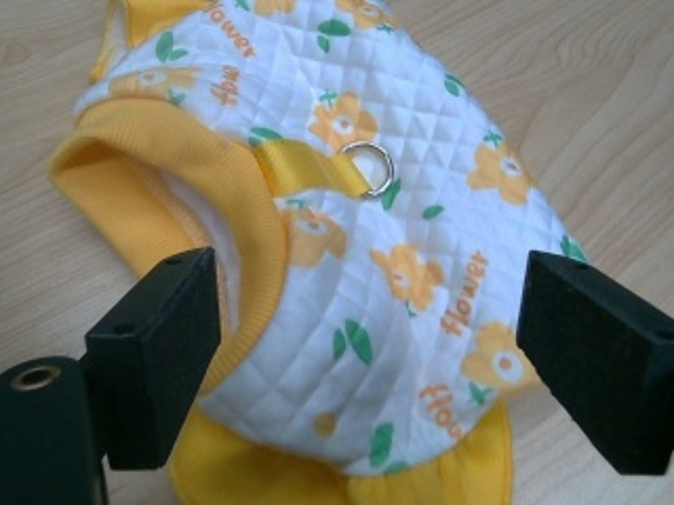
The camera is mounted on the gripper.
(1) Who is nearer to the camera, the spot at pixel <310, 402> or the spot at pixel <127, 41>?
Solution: The spot at pixel <310, 402>.
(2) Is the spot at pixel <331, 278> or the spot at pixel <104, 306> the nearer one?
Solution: The spot at pixel <331, 278>.
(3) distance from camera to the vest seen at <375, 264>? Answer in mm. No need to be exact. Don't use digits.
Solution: One hundred fifty-seven millimetres.
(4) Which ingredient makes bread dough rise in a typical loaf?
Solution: Yeast
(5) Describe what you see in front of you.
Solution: A small quilted garment, probably for a pet, lies on a light wood-grain surface. It is white with a printed pattern and has yellow-orange trim around the neck and lower edge. Black gripper parts are visible on the left and right.
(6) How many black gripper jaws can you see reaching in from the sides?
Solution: I can see two black gripper jaws, one on each side.
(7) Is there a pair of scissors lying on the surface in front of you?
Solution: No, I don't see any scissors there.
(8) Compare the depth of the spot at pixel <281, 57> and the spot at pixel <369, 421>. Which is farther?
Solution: The spot at pixel <281, 57>.
